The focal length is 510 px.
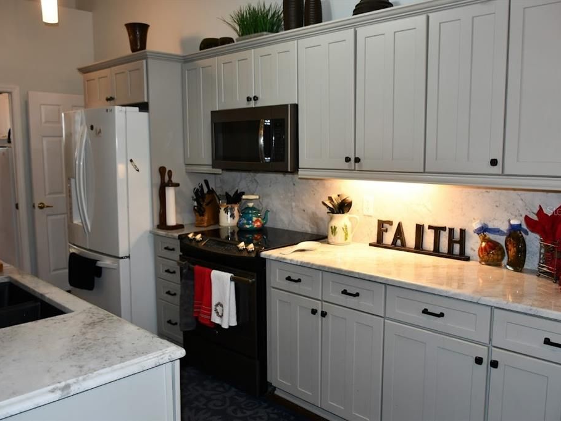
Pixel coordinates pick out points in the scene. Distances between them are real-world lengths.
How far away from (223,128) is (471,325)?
7.13 feet

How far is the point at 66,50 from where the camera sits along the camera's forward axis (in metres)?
5.28

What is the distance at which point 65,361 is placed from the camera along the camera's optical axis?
1.37m

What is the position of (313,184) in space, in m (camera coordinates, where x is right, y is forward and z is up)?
(0.23, 3.51, 0.17)

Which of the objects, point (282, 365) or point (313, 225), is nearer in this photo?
point (282, 365)

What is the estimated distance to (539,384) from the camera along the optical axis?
6.38 feet

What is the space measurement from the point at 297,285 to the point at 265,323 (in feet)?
1.20

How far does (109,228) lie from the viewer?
3.72 meters

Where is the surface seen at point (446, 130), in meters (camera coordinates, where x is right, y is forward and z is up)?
(0.79, 2.43, 0.38)

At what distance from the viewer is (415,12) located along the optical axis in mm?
2477

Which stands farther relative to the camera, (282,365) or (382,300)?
(282,365)

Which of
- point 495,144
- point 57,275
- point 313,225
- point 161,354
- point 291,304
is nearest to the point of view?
point 161,354

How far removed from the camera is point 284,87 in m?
3.15

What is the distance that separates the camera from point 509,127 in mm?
2229

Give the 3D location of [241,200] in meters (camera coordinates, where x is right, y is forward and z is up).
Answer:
(-0.30, 3.88, 0.08)

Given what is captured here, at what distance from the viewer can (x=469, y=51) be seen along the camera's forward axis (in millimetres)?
2311

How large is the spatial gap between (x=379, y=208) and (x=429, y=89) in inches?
34.8

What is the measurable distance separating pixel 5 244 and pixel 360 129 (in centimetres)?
491

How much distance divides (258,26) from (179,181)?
52.0 inches

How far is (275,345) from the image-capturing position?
2959 mm

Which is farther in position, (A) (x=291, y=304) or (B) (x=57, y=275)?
(B) (x=57, y=275)

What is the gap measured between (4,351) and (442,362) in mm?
1689

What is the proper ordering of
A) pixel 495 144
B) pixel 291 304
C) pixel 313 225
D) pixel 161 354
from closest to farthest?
pixel 161 354 < pixel 495 144 < pixel 291 304 < pixel 313 225
